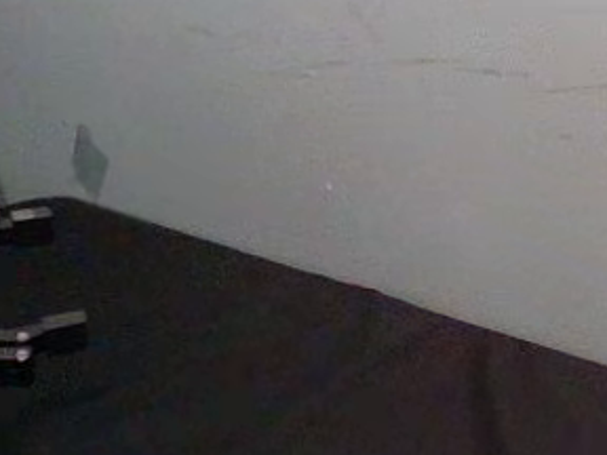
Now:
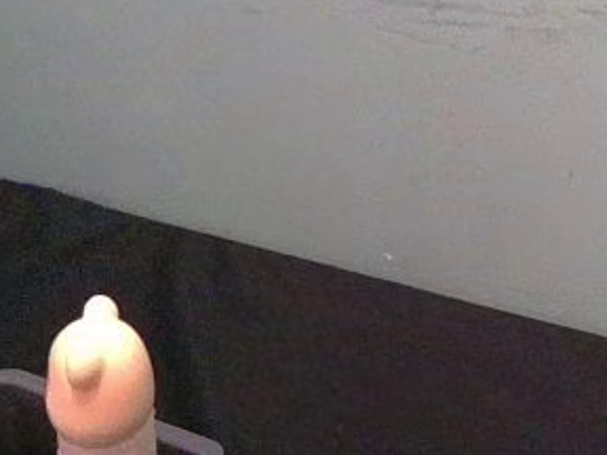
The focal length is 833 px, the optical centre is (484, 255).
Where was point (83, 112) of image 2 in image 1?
[404, 223]
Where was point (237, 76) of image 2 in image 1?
[547, 194]
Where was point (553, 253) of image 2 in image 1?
out of view
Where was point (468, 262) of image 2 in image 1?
out of view
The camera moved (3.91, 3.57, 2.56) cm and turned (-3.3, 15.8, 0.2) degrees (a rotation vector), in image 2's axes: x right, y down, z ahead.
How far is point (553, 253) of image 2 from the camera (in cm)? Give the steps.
In image 1: out of view, so can't triangulate
Depth by eye ≈ 44.8 cm
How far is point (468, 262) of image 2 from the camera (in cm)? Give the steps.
In image 1: out of view, so can't triangulate
Depth by eye ≈ 46.8 cm
